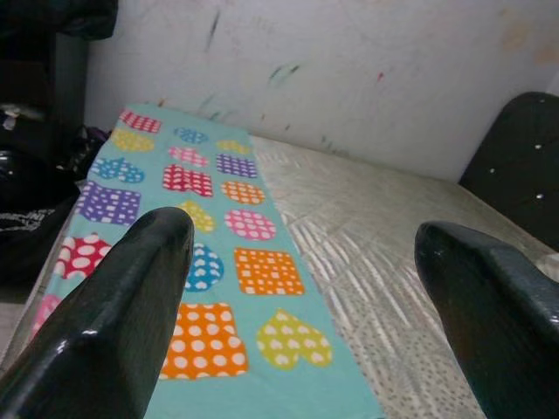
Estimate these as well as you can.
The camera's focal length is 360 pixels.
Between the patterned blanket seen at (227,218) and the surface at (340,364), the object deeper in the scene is the patterned blanket seen at (227,218).
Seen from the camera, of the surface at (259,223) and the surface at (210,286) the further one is the surface at (259,223).
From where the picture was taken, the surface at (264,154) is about 137 centimetres away.
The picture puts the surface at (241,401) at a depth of 48 centimetres.
